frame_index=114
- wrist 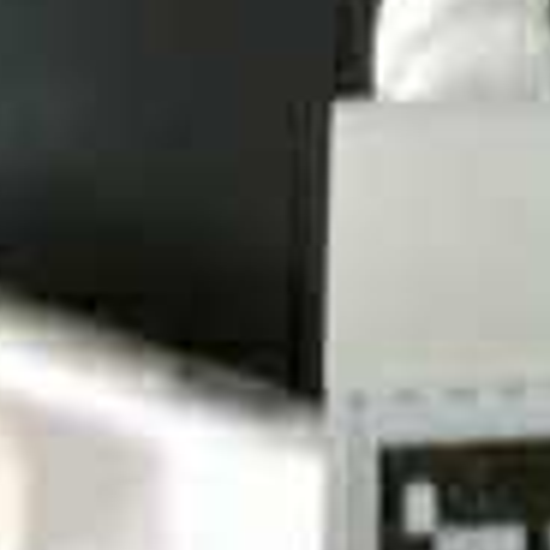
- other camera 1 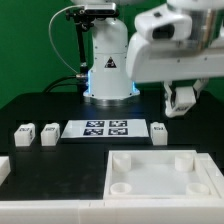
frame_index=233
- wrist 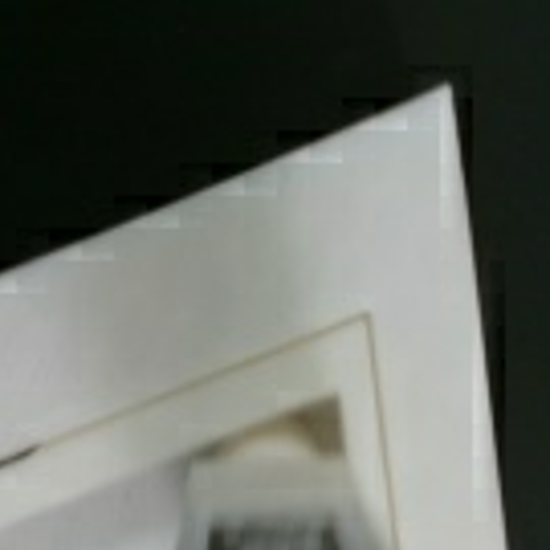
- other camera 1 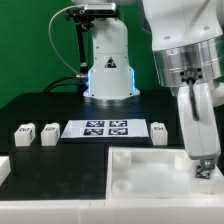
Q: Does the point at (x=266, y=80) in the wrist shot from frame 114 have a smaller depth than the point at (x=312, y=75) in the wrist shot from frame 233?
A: No
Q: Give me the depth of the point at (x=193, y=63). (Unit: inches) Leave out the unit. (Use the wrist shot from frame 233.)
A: 5.9
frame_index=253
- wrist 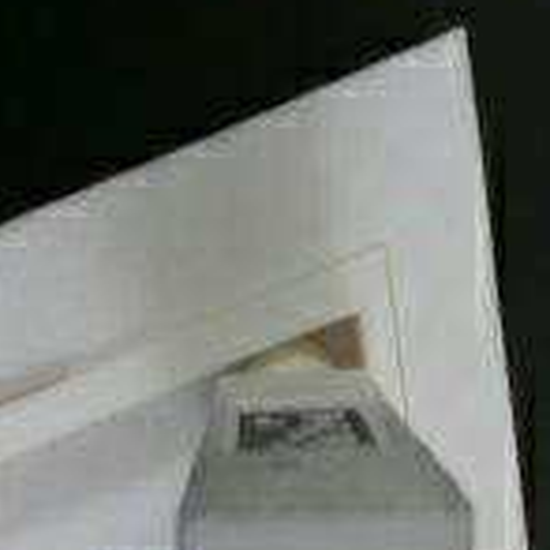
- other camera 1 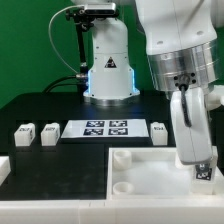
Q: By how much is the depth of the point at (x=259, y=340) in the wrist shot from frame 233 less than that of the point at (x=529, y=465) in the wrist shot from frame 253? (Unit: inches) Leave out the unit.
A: 1.0
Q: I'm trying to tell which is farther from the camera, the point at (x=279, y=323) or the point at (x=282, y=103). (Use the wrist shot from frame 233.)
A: point at (x=282, y=103)
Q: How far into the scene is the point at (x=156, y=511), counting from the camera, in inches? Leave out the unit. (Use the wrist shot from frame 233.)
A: 6.0
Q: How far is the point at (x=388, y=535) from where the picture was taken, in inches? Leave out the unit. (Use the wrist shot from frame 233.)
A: 5.0
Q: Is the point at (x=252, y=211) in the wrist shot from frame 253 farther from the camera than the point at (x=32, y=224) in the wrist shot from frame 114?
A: No
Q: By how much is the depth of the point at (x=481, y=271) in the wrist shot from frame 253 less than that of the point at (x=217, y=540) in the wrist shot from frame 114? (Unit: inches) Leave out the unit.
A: 3.8
